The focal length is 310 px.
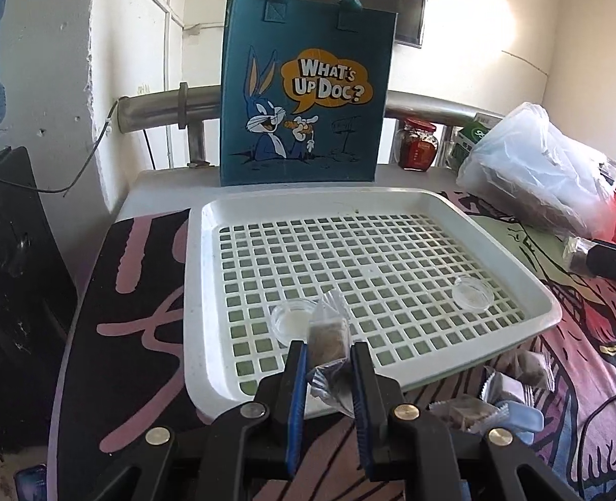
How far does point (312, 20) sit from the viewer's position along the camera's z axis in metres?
0.366

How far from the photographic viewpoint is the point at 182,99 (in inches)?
16.98

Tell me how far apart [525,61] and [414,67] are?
1.073m

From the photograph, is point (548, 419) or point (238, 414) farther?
point (548, 419)

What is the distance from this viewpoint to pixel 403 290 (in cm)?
26.5

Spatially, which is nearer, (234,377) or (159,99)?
(234,377)

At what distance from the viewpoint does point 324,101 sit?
0.441 meters

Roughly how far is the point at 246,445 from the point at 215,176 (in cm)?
46.0

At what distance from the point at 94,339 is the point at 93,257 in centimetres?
26.0

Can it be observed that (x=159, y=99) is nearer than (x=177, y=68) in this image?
Yes

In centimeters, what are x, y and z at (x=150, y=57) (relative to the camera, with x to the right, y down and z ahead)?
(-38.8, -47.3, 58.3)

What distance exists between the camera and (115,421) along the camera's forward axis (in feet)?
0.494

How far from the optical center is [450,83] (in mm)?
1602

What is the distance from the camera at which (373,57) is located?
1.338ft

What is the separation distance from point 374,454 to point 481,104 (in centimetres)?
228.7

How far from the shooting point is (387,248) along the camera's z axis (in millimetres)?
319

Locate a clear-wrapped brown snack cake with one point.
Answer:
[327,338]

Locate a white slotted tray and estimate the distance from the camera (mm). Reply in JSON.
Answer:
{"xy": [426, 203], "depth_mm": 397}

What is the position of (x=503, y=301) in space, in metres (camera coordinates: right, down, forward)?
(0.191, 0.048, 0.261)
